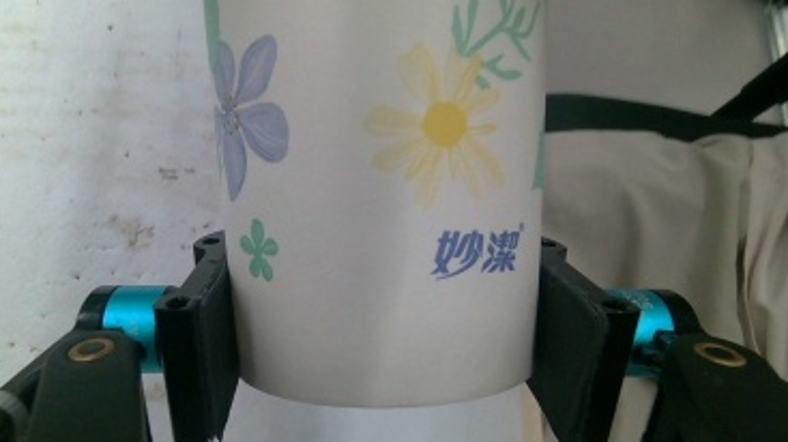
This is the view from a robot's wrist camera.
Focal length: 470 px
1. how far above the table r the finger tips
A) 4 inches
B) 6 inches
A
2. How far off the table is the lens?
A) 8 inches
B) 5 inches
A
